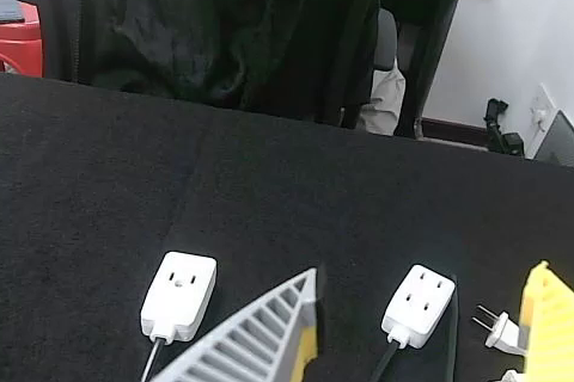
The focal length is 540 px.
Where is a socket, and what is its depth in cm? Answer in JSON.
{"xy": [419, 303], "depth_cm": 32.0}
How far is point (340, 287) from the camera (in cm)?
34.4
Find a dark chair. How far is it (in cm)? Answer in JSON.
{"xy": [211, 1], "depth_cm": 56.1}
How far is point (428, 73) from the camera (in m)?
1.48
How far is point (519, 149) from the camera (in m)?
1.46
